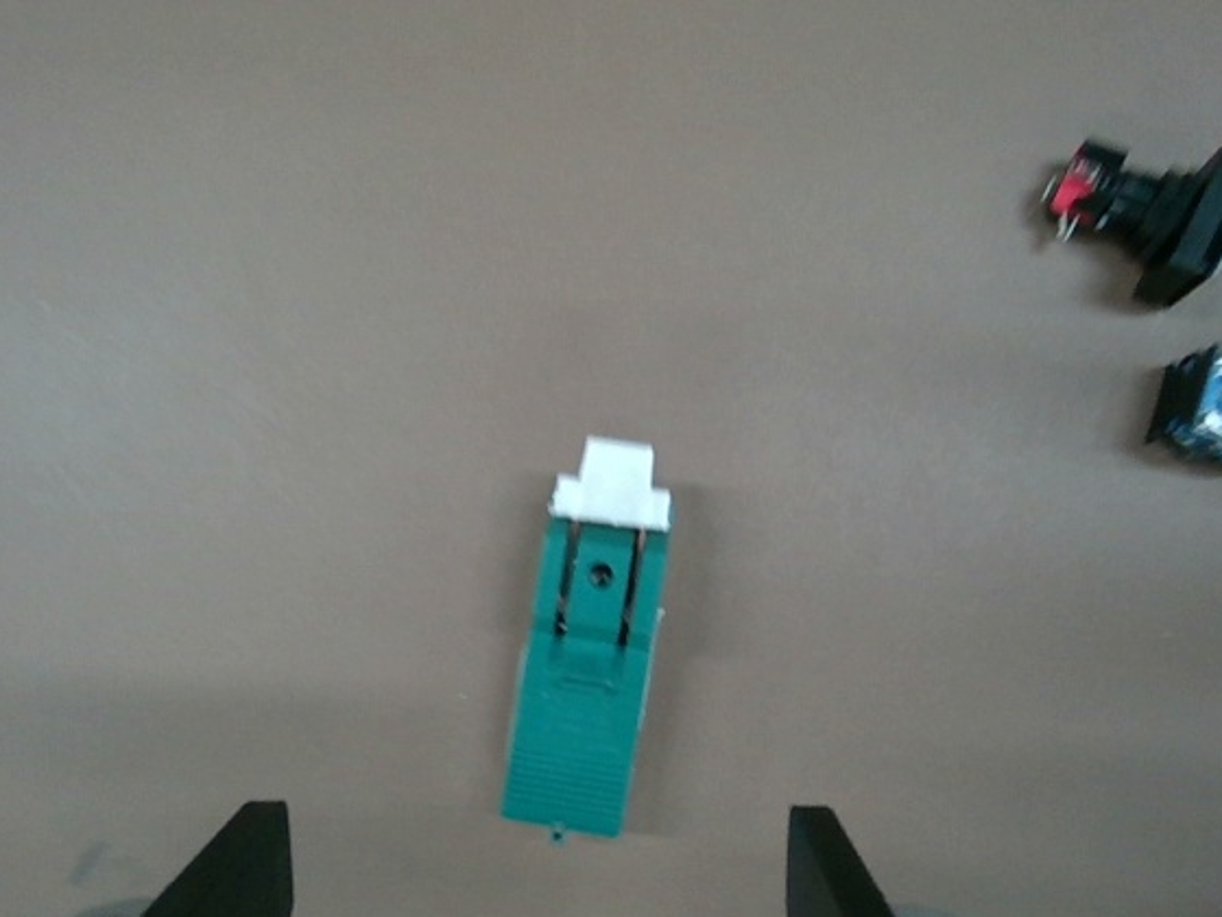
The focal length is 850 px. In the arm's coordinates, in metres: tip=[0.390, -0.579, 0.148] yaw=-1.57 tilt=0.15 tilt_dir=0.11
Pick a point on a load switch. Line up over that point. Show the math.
Load switch: at (598, 656)
Going straight down, the gripper lands at: (570, 735)
Gap right in the image ≈ 0.011 m
Gap up in the image ≈ 0.027 m
Image right, in the arm's axes = (cos(yaw), sin(yaw)) = (cos(-1.57), sin(-1.57)) = (0.001, -1.000)
Image up, in the arm's axes = (-sin(yaw), cos(yaw)) = (1.000, 0.001)
Move = gap right × image right + gap up × image up = 0.011 × (0.001, -1.000) + 0.027 × (1.000, 0.001) = (0.027, -0.011) m
New position = tip + move = (0.390, -0.579) + (0.027, -0.011) = (0.417, -0.590) m
Distance to move = √(0.027² + (-0.011)²) = 0.029 m
Lined up already (within 0.02 m)? 0.029 ≥ 0.02, so no
